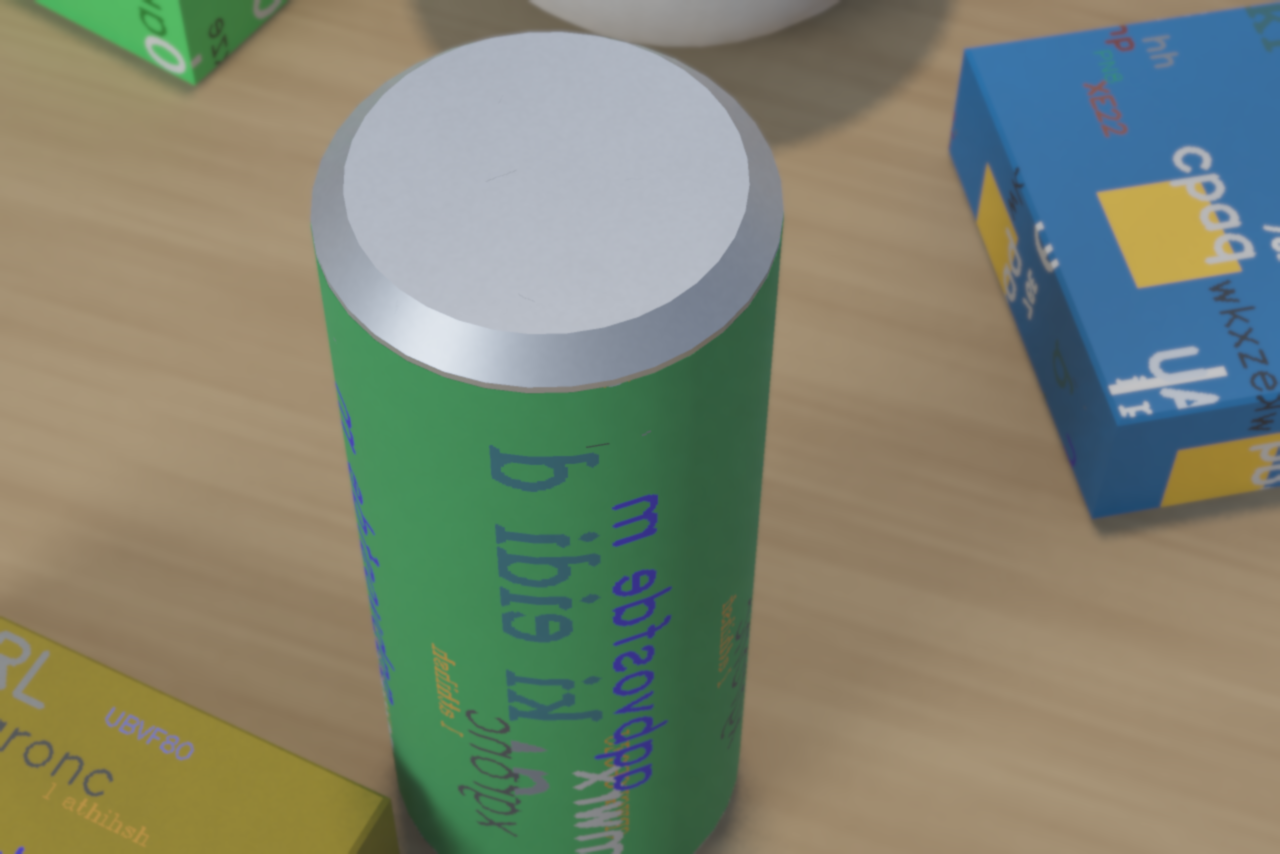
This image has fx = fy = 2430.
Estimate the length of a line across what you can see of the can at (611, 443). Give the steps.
Physical size: about 5.1 cm
Edge pixels: (344, 443), (765, 443)
Apparent size = 765 - 344 = 421 px
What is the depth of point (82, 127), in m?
0.456
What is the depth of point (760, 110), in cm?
45.9
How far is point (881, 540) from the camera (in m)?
0.402
